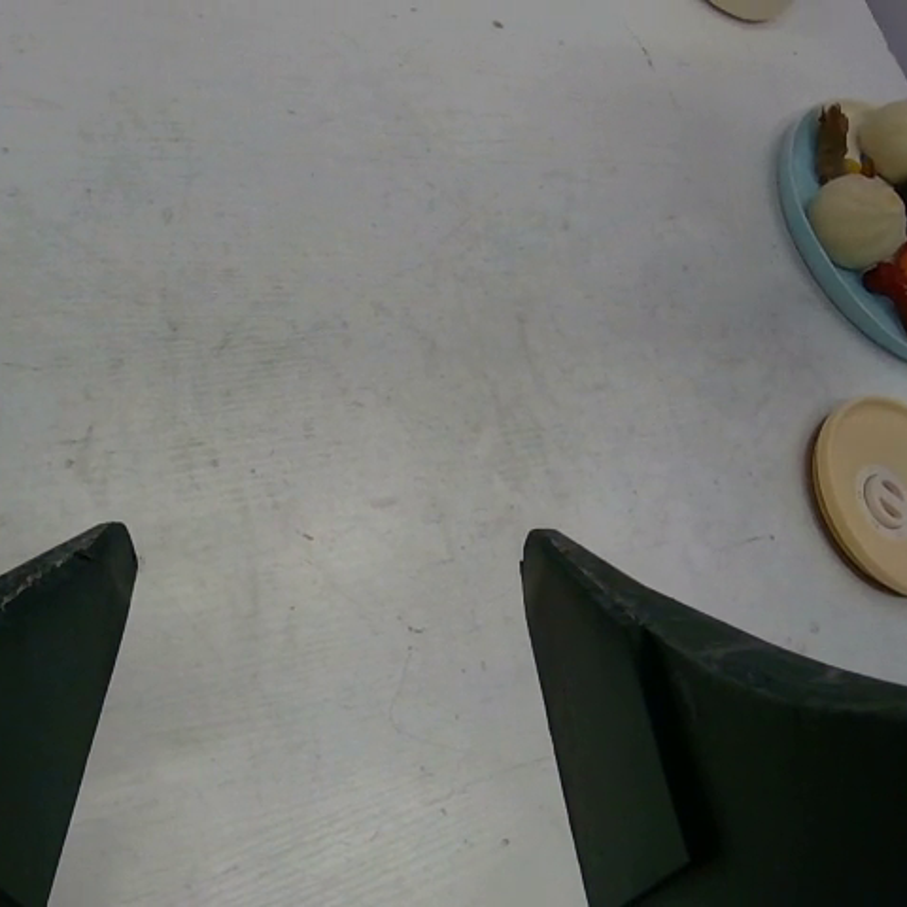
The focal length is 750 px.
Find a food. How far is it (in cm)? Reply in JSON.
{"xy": [858, 216], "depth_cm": 43.9}
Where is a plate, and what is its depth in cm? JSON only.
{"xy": [890, 480], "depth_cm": 40.7}
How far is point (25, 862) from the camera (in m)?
0.103
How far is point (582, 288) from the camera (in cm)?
39.1
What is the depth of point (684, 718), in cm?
7.7
